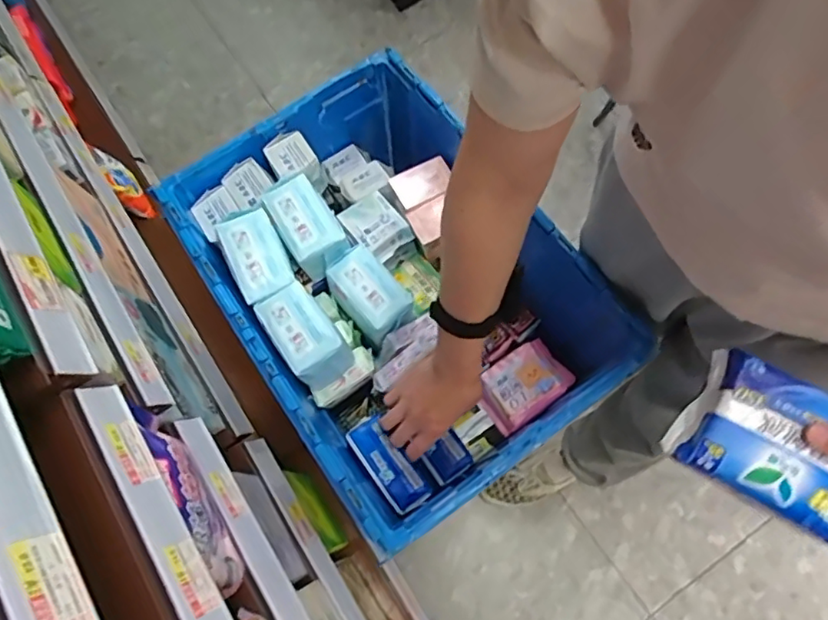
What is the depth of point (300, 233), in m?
0.764
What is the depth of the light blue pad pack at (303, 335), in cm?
76.0
